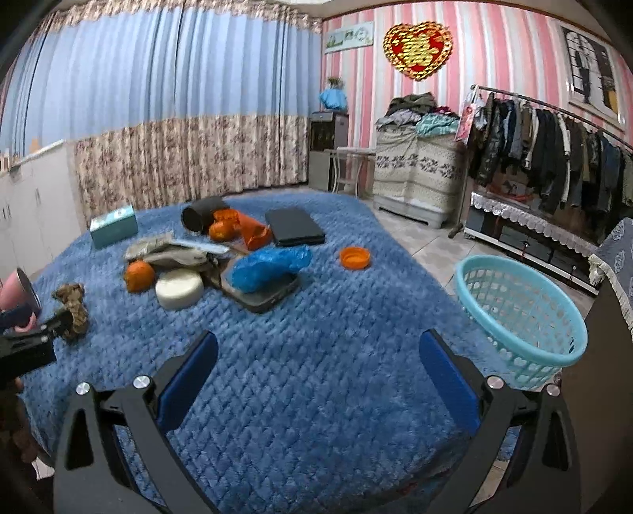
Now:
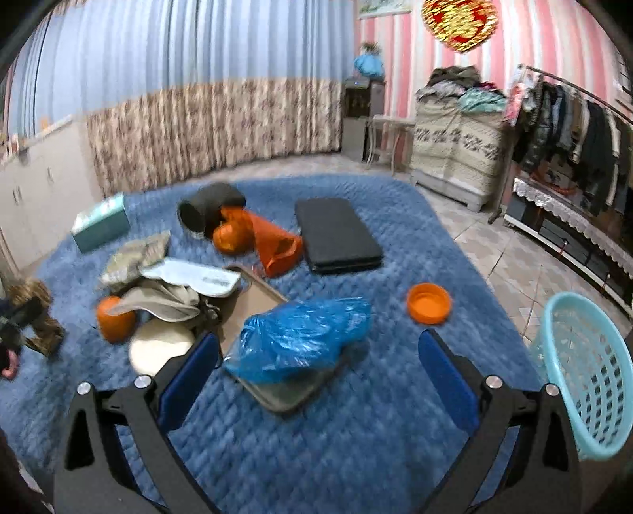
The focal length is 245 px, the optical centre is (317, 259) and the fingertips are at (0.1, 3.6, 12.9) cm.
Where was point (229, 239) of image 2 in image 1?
[221, 230]
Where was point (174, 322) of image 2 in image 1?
[189, 269]
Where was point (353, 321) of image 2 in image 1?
[300, 255]
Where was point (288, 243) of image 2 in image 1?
[261, 228]
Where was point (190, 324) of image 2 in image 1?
[199, 268]
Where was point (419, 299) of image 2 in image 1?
[348, 256]
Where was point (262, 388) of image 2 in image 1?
[246, 297]
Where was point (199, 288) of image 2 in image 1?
[206, 249]
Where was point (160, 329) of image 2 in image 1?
[178, 274]
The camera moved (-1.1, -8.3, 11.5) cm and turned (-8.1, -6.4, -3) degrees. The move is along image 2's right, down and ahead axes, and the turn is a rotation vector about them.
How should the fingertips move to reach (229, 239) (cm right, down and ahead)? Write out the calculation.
Match in image 1: (221, 230)
Lens distortion: small
Corrected for the turn = (221, 230) rotated by (8.1, 6.4, 3) degrees = (252, 191)
Parallax in y = 191 - 239 = -48 px
Pixels from centre = 191 - 259 = -68 px
Depth = (focal length * move down - pixels from centre * move ahead) / parallax = (245 * (-8.3) - (-68) * 11.5) / (-48) = (-2033.5 - (-782)) / (-48) = -1251.5 / (-48) = 26.1 cm
Right of the camera ≈ -9.8 cm
Down from the camera ≈ -2.3 cm
Offset = (right, down, depth) - fingertips = (-9.8, -2.3, 26.1) - (0.1, 3.6, 12.9) = (-9.9, -5.9, 13.2) cm
Between the fingers? no
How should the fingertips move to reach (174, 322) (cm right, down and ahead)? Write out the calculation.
Match in image 1: (189, 269)
Lens distortion: too large to triangulate
Depth by eye ≈ 16.5 cm
Right of the camera ≈ -11.3 cm
Down from the camera ≈ 5.0 cm
Offset = (right, down, depth) - fingertips = (-11.3, 5.0, 16.5) - (0.1, 3.6, 12.9) = (-11.4, 1.4, 3.6) cm
Between the fingers? no
